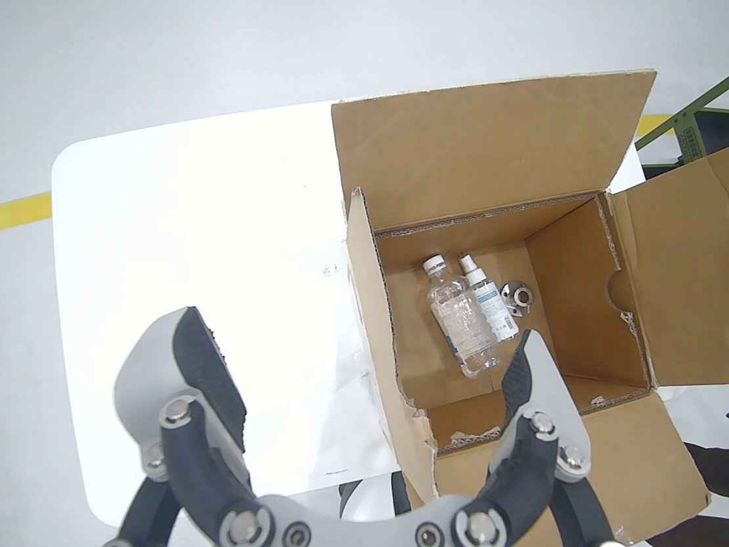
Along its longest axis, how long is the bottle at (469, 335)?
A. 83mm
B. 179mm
B
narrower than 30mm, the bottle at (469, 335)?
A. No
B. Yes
A
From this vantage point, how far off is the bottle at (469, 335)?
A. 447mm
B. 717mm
A
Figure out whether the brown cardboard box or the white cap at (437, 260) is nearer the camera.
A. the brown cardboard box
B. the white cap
A
